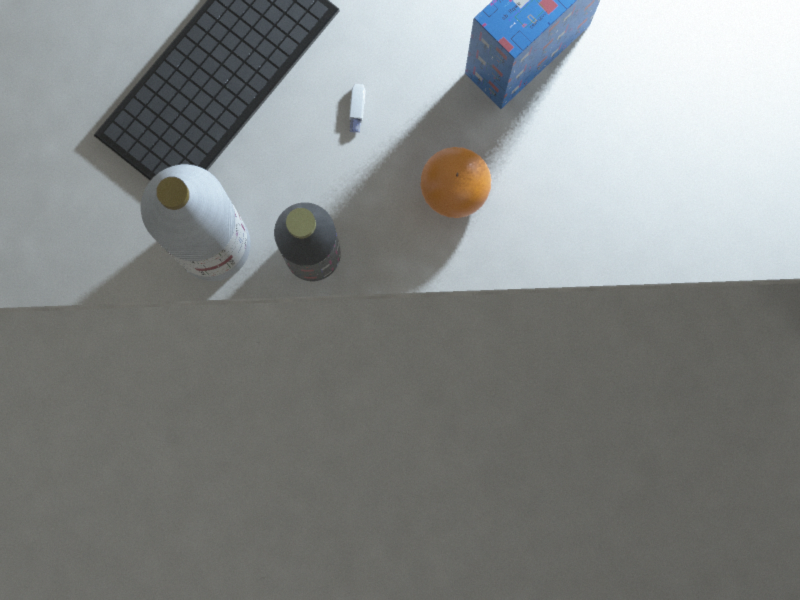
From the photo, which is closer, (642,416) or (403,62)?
(403,62)

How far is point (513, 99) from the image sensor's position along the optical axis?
1724mm

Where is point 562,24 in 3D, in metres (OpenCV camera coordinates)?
(0.177, -0.300, 1.575)

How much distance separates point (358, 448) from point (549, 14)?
1116 millimetres

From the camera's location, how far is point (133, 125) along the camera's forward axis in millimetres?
1702

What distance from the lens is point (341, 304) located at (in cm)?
249.5

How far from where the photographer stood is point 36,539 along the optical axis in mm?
2445

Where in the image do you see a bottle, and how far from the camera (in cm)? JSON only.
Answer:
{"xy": [308, 241], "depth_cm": 152.1}

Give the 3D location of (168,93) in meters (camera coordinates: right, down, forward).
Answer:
(-0.273, -0.244, 1.707)

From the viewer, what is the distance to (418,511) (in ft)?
8.040

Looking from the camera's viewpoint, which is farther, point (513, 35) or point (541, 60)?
point (541, 60)

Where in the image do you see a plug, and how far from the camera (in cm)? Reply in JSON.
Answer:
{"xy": [356, 107], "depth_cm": 170.7}

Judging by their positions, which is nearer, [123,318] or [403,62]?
[403,62]

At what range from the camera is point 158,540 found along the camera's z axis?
8.020 ft

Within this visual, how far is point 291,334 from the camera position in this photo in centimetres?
248.8

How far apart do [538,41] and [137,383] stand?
118.5 cm

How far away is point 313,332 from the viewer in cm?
248.9

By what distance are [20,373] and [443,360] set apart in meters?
0.725

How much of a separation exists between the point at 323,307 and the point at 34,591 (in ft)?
2.236
